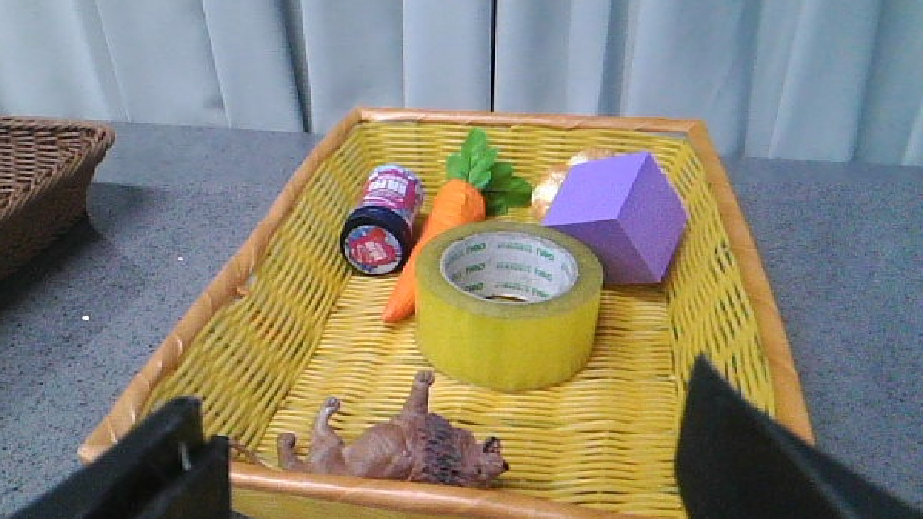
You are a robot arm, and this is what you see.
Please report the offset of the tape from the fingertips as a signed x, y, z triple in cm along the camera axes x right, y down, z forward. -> (4.6, 0.2, 38.1)
